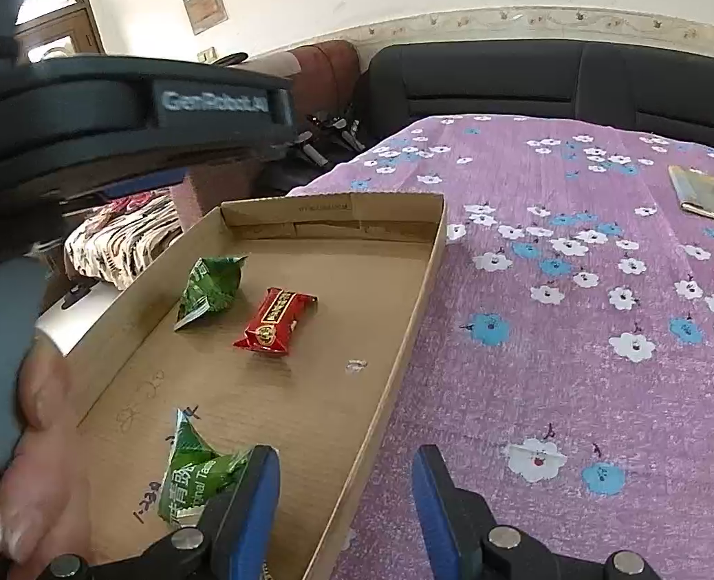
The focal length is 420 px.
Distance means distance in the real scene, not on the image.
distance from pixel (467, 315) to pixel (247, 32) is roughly 2308 millimeters
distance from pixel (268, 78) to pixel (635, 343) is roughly 218 millimeters
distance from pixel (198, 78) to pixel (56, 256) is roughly 3098 millimeters
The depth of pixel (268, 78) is 92 millimeters.
